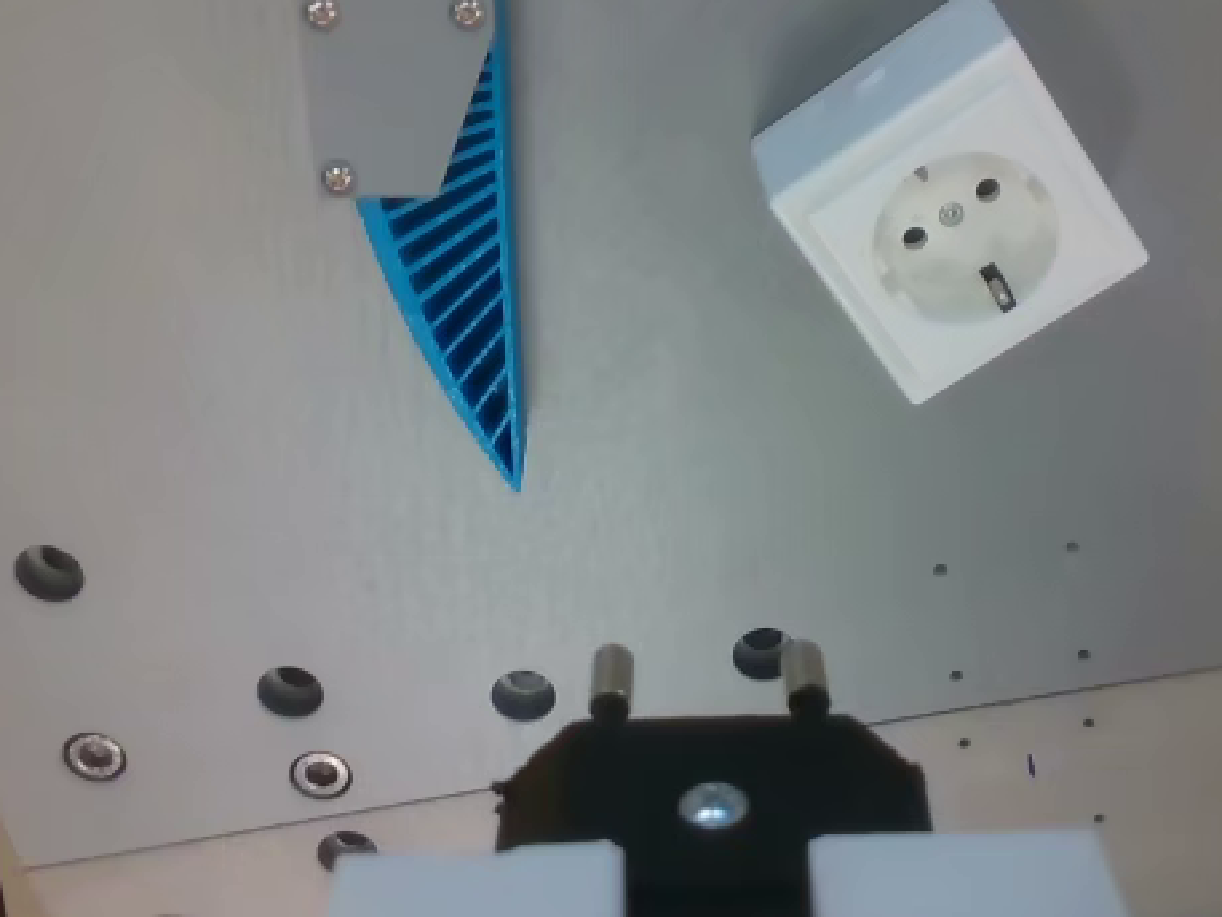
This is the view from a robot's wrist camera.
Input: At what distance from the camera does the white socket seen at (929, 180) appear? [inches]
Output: 13.8 in.
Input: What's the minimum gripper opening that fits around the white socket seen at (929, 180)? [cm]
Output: 6.0 cm.
